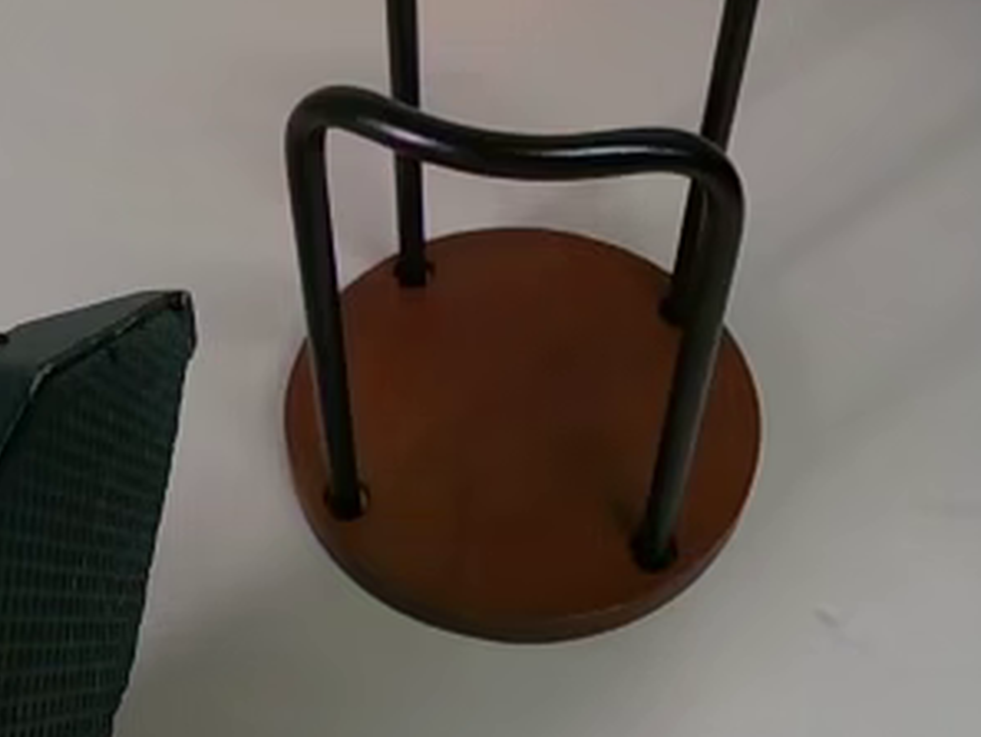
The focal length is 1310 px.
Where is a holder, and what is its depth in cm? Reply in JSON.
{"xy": [540, 398], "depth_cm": 27.8}
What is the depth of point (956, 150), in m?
0.348
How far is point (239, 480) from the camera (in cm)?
28.4
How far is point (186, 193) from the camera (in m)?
0.339
